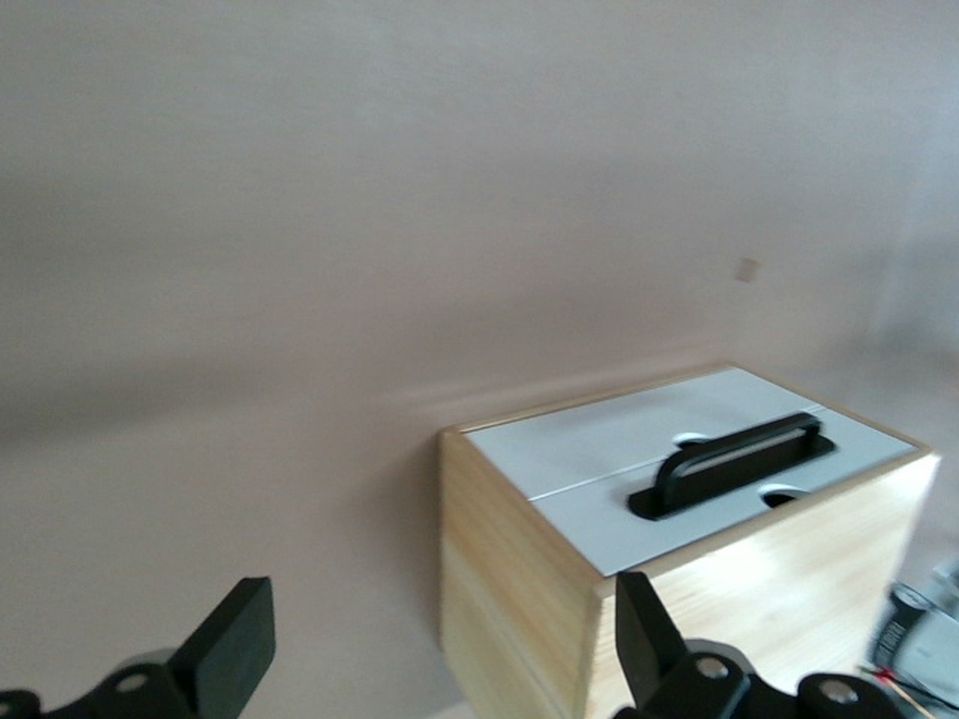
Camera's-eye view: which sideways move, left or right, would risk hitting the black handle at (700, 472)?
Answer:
right
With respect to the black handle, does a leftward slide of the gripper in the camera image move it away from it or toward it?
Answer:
away from it
